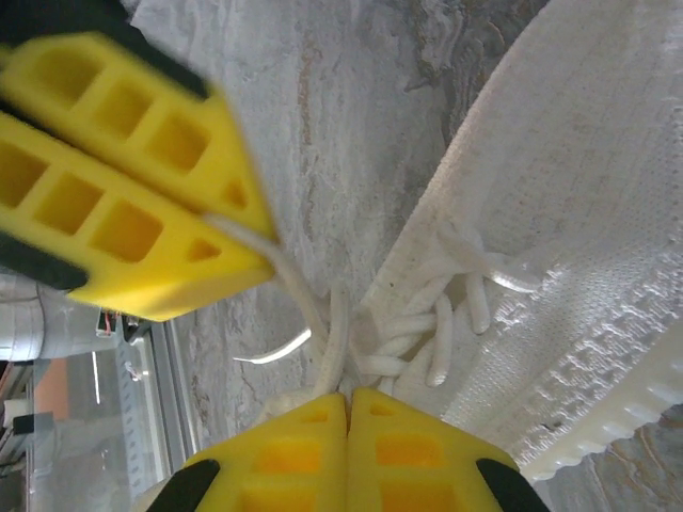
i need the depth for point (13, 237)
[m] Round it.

About 0.08 m

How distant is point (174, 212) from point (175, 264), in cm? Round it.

About 1 cm

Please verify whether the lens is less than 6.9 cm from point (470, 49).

Nope

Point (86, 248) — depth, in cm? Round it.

About 8 cm

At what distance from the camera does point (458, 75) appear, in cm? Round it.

About 17 cm

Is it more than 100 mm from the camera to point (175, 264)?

Nope

